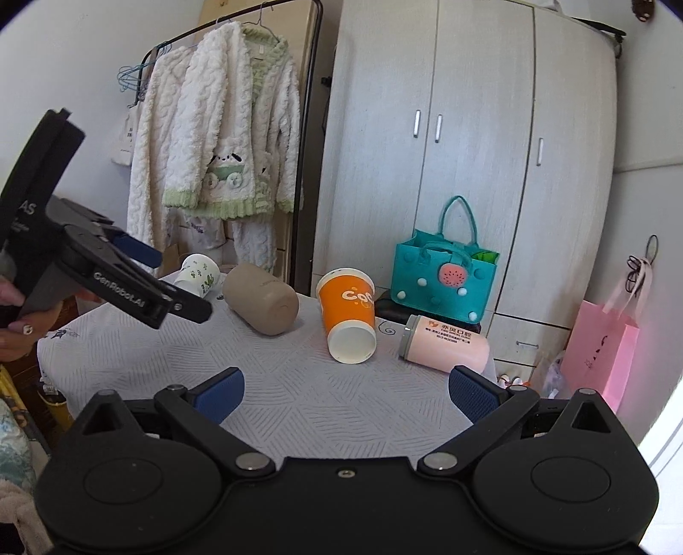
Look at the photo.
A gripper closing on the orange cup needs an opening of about 0.07 m.
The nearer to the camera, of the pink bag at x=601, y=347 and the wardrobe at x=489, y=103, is the pink bag.
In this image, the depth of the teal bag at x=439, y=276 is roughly 0.89 m.
